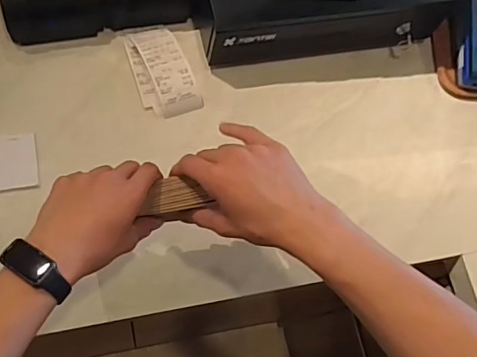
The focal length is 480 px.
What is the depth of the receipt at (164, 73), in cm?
66.0
